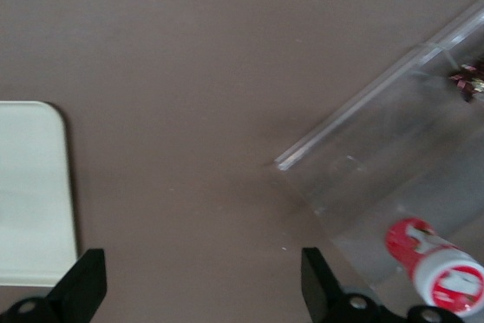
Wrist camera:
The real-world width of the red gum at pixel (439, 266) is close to 5.4 cm.
